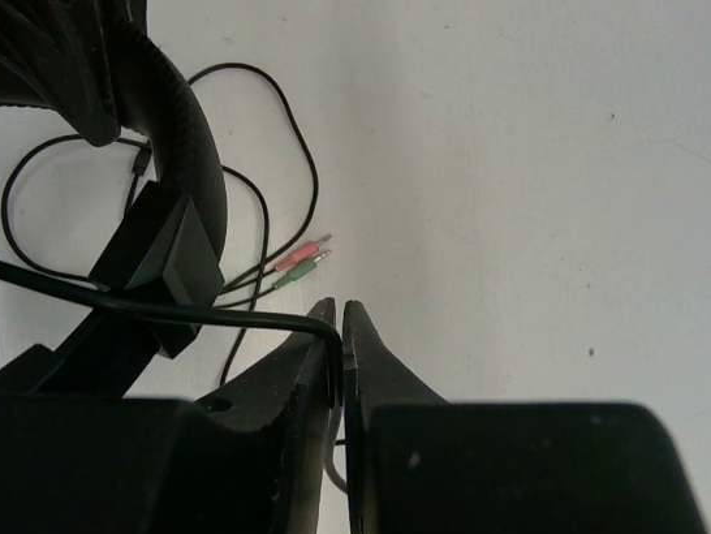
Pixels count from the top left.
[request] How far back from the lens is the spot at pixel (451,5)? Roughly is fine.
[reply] 41 cm
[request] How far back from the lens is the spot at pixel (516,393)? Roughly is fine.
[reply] 40 cm
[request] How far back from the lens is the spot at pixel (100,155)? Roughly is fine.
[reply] 33 cm
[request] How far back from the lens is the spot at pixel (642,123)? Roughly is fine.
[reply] 45 cm
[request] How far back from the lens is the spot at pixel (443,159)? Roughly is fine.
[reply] 40 cm
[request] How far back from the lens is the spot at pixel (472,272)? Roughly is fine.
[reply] 40 cm
